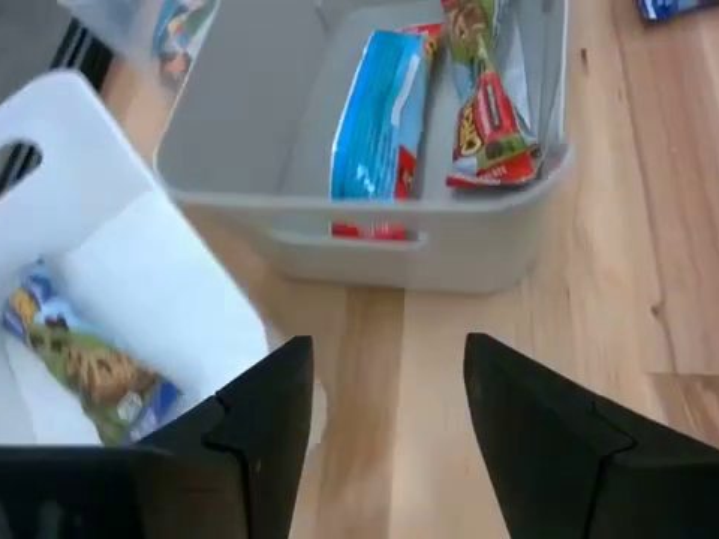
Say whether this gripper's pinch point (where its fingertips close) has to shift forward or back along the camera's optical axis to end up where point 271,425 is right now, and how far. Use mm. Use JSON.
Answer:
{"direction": "back", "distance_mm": 40}

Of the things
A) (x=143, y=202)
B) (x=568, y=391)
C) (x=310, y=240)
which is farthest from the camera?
(x=143, y=202)

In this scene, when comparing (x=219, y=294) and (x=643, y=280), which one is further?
(x=219, y=294)

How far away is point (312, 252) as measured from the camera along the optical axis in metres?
0.19

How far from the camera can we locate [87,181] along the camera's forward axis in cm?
25.1

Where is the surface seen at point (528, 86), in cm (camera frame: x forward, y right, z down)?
(22.9, 7.9, -8.6)

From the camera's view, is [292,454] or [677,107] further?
[677,107]

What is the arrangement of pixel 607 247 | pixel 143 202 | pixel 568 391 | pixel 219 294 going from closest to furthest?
pixel 568 391
pixel 607 247
pixel 219 294
pixel 143 202

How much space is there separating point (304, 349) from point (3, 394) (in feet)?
0.71

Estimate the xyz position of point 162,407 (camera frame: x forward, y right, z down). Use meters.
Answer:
(0.200, -0.082, 0.058)

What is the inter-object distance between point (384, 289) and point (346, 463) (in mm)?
75

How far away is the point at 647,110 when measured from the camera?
22.8 centimetres

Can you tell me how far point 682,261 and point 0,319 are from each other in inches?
12.98

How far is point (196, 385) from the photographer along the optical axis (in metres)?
0.22

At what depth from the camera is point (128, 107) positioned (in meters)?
0.33

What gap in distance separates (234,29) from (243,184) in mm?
68

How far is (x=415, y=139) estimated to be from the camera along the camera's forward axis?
0.23 meters

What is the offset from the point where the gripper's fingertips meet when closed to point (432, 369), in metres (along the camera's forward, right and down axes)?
(0.088, 0.022, 0.021)

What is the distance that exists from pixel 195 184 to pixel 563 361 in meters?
0.16

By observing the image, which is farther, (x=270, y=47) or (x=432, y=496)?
(x=270, y=47)

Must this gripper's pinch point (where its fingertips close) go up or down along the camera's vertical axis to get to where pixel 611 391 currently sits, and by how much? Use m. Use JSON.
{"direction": "down", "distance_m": 0.026}

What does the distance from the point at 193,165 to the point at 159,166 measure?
2.0cm

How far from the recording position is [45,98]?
21.8 cm

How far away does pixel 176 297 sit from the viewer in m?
0.24

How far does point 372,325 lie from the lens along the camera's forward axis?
0.699 feet

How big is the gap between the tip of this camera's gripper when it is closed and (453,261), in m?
0.07

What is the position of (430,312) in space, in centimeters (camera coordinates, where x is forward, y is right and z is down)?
(20.8, 3.0, 1.8)
